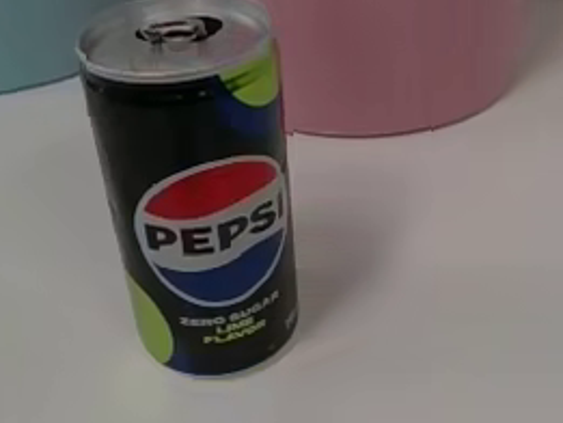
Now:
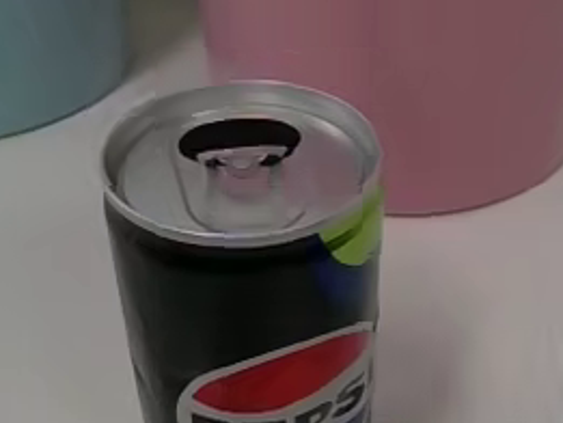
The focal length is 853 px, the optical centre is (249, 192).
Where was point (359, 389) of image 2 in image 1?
[271, 214]
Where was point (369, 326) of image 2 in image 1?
[277, 165]
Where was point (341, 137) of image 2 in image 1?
[250, 22]
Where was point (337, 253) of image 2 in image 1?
[237, 94]
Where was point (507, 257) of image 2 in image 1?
[440, 166]
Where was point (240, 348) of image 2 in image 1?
[172, 165]
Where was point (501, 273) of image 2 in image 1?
[432, 177]
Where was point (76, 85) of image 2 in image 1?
hidden
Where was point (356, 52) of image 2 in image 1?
out of view
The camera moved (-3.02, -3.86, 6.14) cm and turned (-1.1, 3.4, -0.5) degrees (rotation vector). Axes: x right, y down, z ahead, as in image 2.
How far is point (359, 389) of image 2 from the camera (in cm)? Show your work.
Same point in image 1: (271, 214)
Lens distortion: small
With the camera's turn undone = (271, 214) rotated by (1.1, -3.4, 0.5) degrees = (220, 198)
Shift in y = 198 - 389 = -191 px
Pixels from centre = 198 - 192 = 6 px
Depth = (focal length × move down - pixels from centre × move ahead) / shift = (853 × (-3.86) - 6 × 6.14) / (-191) = (-3292.58 - 36.84) / (-191) = -3329.42 / (-191) = 17.4 cm
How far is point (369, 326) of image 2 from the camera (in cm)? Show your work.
Same point in image 1: (277, 165)
Lens distortion: small
With the camera's turn undone = (277, 165) rotated by (1.1, -3.4, 0.5) degrees = (227, 149)
Shift in y = 149 - 326 = -177 px
Pixels from centre = 149 - 192 = -43 px
Depth = (focal length × move down - pixels from centre × move ahead) / shift = (853 × (-3.86) - (-43) × 6.14) / (-177) = (-3292.58 - (-264.02)) / (-177) = -3028.56 / (-177) = 17.1 cm
